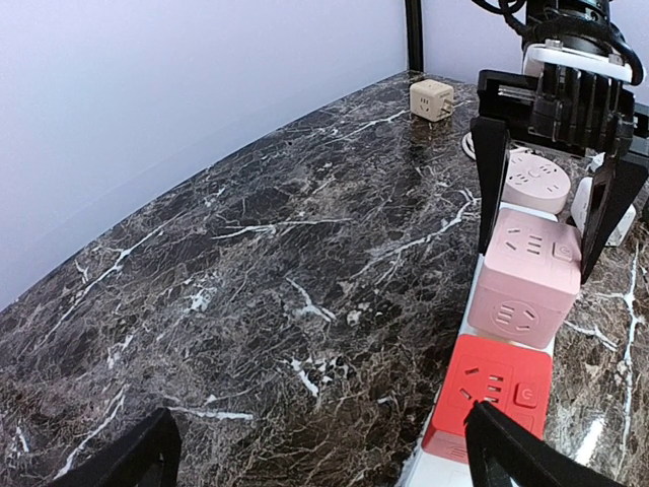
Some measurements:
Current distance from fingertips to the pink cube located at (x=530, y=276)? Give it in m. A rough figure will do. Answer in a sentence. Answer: The separation between the fingertips and the pink cube located at (x=530, y=276) measures 0.14 metres.
